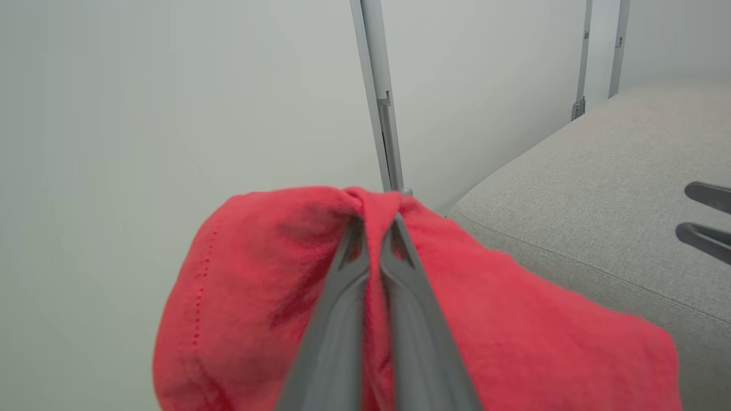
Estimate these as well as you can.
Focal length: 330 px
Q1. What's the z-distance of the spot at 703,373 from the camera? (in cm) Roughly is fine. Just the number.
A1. 30

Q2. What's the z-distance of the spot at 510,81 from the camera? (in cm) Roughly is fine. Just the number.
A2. 102

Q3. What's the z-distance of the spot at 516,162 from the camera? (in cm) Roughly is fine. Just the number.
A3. 65

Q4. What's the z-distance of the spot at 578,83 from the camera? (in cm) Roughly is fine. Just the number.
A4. 132

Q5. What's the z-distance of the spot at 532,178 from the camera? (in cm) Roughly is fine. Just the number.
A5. 55

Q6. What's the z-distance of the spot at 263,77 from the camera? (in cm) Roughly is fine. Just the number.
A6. 56

